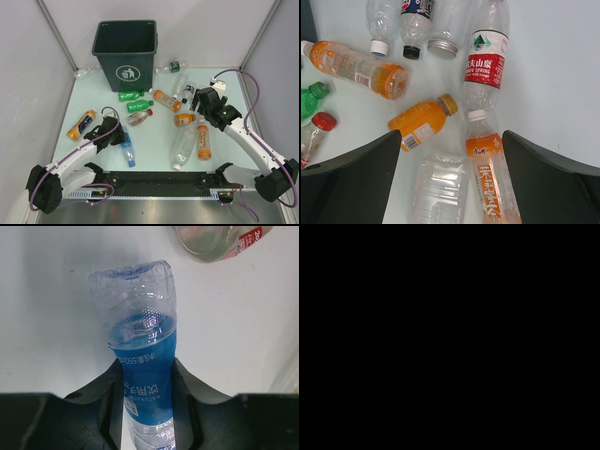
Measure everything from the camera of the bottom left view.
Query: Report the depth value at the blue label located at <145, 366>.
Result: 11.8 cm
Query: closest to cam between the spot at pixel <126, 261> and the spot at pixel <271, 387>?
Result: the spot at pixel <126, 261>
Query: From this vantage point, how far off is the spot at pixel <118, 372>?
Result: 11.1 cm
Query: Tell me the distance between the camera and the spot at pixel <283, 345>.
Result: 27.1 cm
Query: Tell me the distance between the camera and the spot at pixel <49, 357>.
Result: 15.9 cm
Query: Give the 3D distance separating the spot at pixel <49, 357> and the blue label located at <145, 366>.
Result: 9.5 cm
